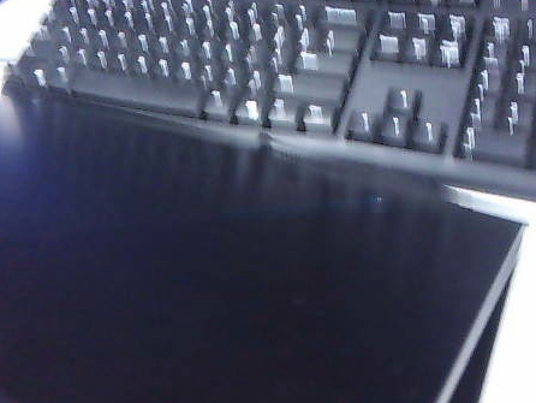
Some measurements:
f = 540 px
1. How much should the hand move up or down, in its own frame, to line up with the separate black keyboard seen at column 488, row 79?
Down 5.0 centimetres.
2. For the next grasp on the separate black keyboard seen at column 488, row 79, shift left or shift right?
Right.
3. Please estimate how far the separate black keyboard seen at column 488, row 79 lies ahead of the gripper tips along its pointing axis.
About 22.5 centimetres.
